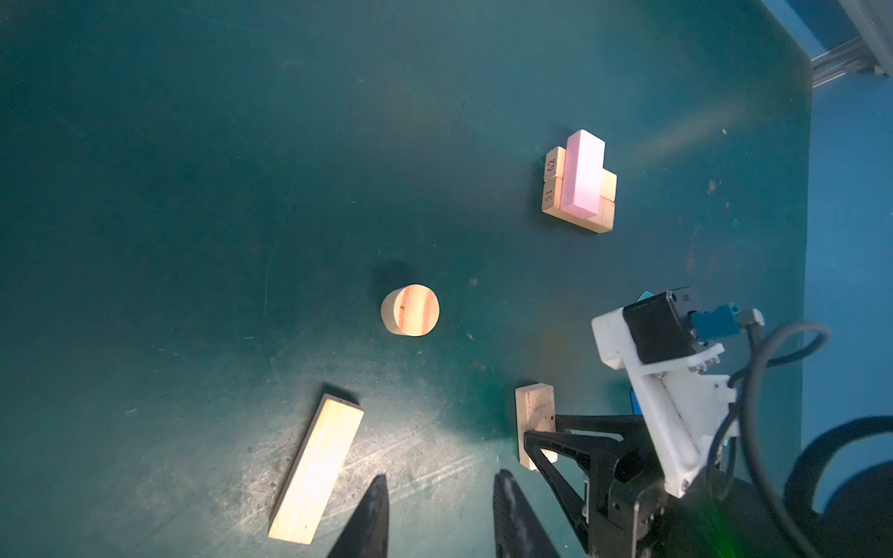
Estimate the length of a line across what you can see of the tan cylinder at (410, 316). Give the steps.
Physical size ≈ 2.9 cm
Endpoints: (410, 285), (410, 335)
Size in the image = 335 − 285 = 50 px
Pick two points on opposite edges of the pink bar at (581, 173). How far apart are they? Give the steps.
Physical size ≈ 3.2 cm
Endpoints: (564, 172), (601, 176)
Size in the image = √((601 − 564)² + (176 − 172)²) = 37 px
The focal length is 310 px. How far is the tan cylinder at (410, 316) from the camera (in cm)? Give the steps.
Depth = focal length × physical size ÷ size in the image = 310 × 2.9 ÷ 50 = 18.0 cm
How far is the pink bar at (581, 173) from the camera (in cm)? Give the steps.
Depth = focal length × physical size ÷ size in the image = 310 × 3.2 ÷ 37 = 26.8 cm
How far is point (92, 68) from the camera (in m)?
0.152
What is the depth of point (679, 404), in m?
0.152
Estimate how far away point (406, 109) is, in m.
0.220
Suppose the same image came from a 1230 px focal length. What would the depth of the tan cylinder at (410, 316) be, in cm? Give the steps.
Depth = focal length × physical size ÷ size in the image = 1230 × 2.9 ÷ 50 = 71.3 cm
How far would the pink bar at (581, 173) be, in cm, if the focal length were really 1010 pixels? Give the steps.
Depth = focal length × physical size ÷ size in the image = 1010 × 3.2 ÷ 37 = 87.4 cm
